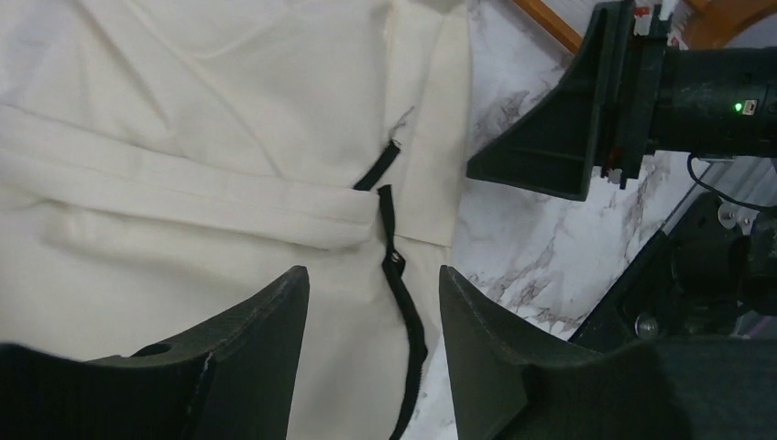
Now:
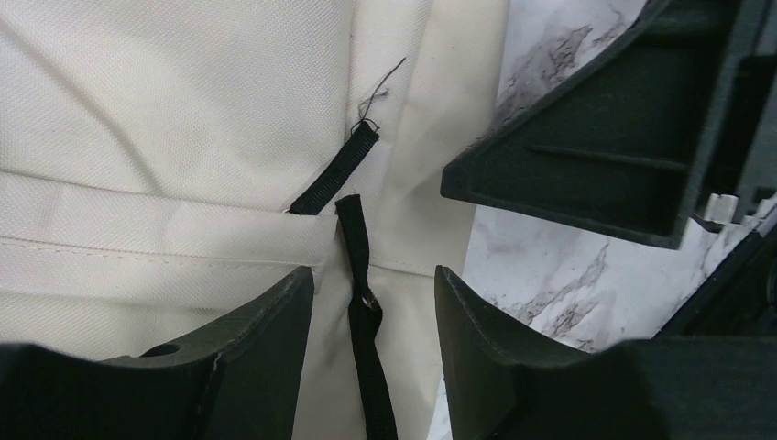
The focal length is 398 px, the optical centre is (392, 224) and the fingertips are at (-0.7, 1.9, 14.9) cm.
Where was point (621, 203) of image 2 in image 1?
[555, 177]
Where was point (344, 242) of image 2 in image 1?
[381, 217]
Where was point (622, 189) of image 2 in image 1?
[556, 171]
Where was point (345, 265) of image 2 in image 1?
[382, 229]
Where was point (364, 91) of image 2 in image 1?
[391, 123]
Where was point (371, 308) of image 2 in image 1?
[397, 262]
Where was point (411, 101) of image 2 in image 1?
[417, 132]
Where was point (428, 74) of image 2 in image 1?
[426, 116]
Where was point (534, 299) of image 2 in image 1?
[504, 275]
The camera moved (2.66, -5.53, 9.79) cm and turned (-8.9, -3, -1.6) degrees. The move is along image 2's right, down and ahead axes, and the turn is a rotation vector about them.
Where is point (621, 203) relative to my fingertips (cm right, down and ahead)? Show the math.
In image 1: (555, 177)
Lens distortion: small
Without the rotation = (555, 177) rotated by (8.9, 3, 1.6) degrees = (588, 116)
Disparity in y = 116 - 203 = -87 px
Pixels from centre = 116 - 224 = -108 px
Depth = (focal length * move down - pixels from centre * move ahead) / disparity = (398 * (-5.53) - (-108) * 9.79) / (-87) = (-2200.94 - (-1057.32)) / (-87) = -1143.62 / (-87) = 13.1 cm
Right of the camera = (x - centre x) * depth / focal length = (621 - 392) * 13.1 / 398 = 7.5 cm
Down from the camera = (y - centre y) * depth / focal length = (203 - 224) * 13.1 / 398 = -0.7 cm
From the fingertips = (right, down, depth) - fingertips = (7.5, -0.7, 13.1) - (-0.7, 1.9, 14.9) = (8.2, -2.6, -1.8) cm
Between the fingers? no
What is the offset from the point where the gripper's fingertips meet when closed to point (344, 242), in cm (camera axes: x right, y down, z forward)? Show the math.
In image 1: (381, 217)
Lens distortion: small
Without the rotation = (381, 217) rotated by (8.9, 3, 1.6) degrees = (403, 154)
Disparity in y = 154 - 242 = -88 px
Pixels from centre = 154 - 224 = -70 px
Depth = (focal length * move down - pixels from centre * move ahead) / disparity = (398 * (-5.53) - (-70) * 9.79) / (-88) = (-2200.94 - (-685.3)) / (-88) = -1515.64 / (-88) = 17.2 cm
Right of the camera = (x - centre x) * depth / focal length = (344 - 392) * 17.2 / 398 = -2.1 cm
Down from the camera = (y - centre y) * depth / focal length = (242 - 224) * 17.2 / 398 = 0.8 cm
From the fingertips = (right, down, depth) - fingertips = (-2.1, 0.8, 17.2) - (-0.7, 1.9, 14.9) = (-1.4, -1.1, 2.3) cm
Between the fingers? no
